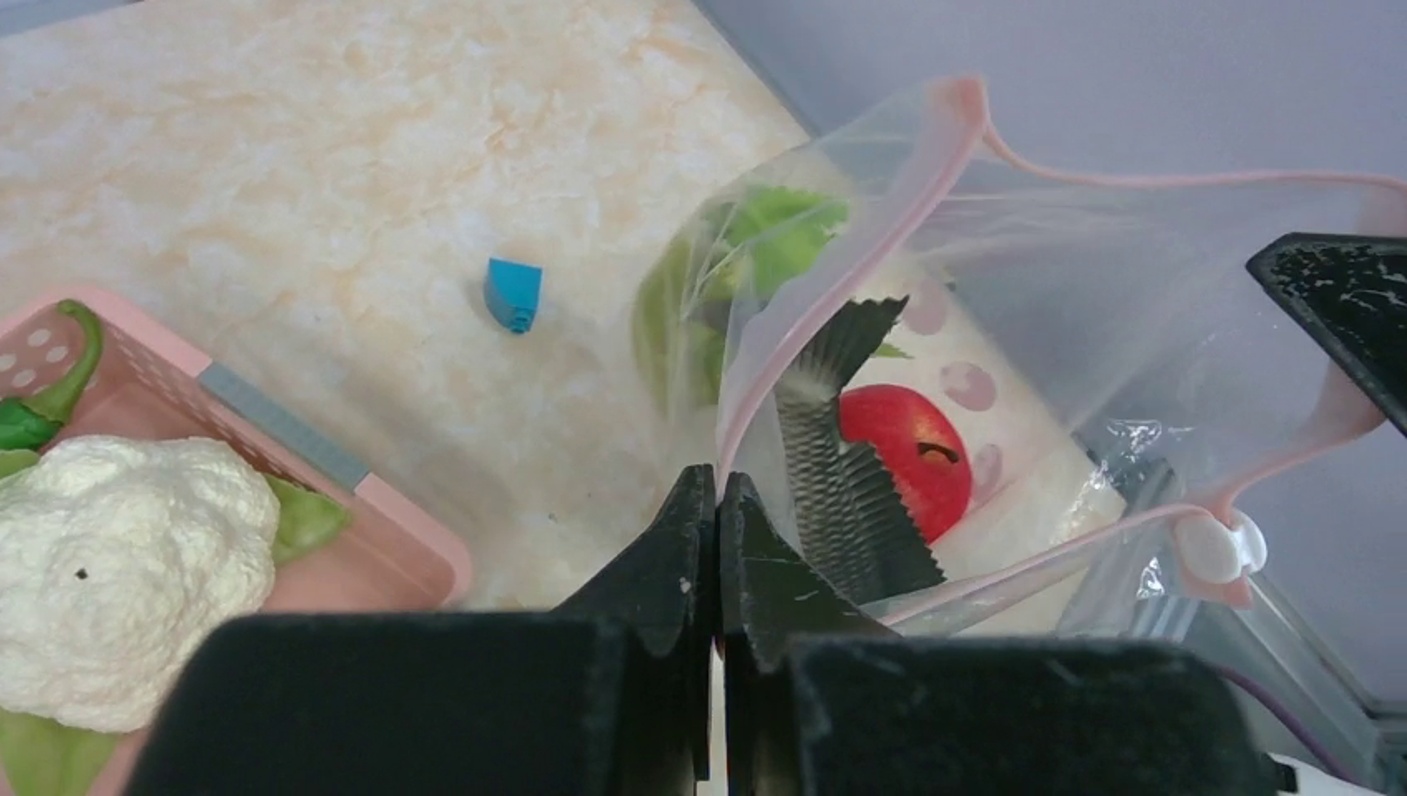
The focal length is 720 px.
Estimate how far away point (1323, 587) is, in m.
0.604
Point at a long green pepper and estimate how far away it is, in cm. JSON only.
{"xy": [37, 415], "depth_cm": 28.7}
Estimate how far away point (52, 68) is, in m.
0.398
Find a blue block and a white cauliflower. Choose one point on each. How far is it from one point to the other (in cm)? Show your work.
Blue block: at (515, 281), depth ≈ 42.6 cm
White cauliflower: at (138, 521), depth ≈ 26.9 cm
Offset across the image ≈ 15.4 cm
Depth offset = 42.6 − 26.9 = 15.7 cm
Distance = √(offset across the image² + depth offset²) = √(15.4² + 15.7²) = 22.0 cm
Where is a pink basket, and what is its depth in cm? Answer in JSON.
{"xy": [374, 581], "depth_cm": 37.1}
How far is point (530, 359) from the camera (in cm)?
44.7
